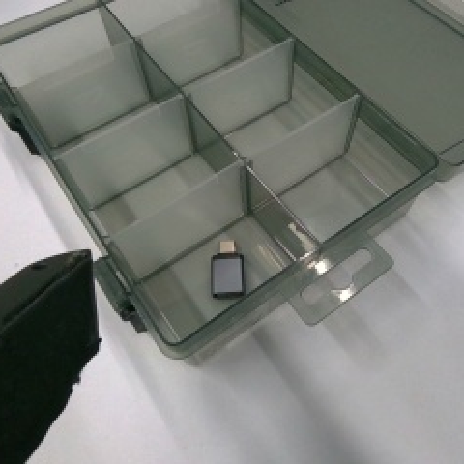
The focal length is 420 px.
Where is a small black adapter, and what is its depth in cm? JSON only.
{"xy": [229, 277], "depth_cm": 18.4}
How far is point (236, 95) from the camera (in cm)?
21.3
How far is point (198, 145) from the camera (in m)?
0.214
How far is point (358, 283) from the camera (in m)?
0.154
